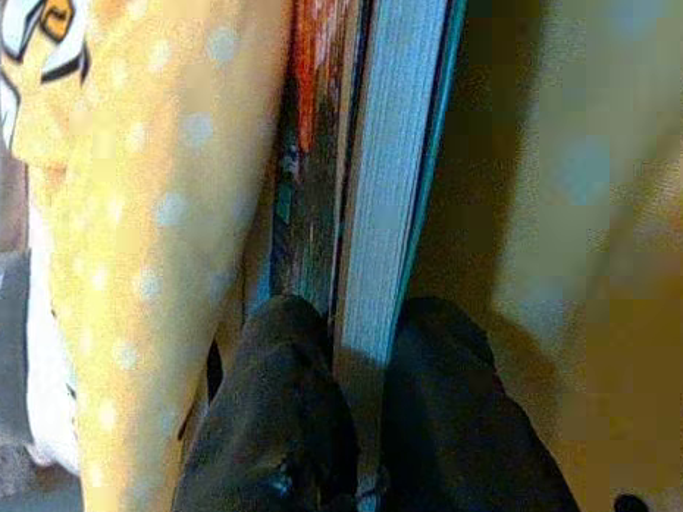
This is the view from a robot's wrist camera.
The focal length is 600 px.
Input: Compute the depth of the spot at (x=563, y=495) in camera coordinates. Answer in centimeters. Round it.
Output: 6 cm from the camera.
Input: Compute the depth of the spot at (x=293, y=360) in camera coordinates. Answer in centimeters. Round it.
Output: 7 cm from the camera.
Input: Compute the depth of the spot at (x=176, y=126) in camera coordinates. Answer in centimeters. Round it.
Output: 19 cm from the camera.
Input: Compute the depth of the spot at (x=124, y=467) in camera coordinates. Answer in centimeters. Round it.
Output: 21 cm from the camera.
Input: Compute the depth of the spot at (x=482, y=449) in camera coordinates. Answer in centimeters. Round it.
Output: 6 cm from the camera.
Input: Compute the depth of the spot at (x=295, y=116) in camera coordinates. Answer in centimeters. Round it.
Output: 17 cm from the camera.
